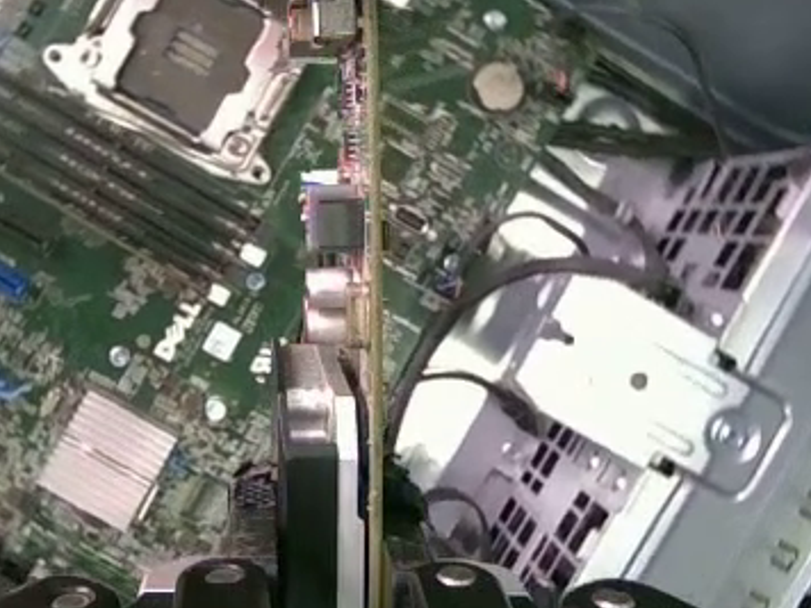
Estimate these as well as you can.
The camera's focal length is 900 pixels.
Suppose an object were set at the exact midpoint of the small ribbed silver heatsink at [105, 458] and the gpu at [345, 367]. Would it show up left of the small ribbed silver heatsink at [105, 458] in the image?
no
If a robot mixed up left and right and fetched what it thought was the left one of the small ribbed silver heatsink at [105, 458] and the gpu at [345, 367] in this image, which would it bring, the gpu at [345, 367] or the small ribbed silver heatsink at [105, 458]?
the gpu
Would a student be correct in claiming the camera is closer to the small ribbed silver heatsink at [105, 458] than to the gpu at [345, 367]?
no
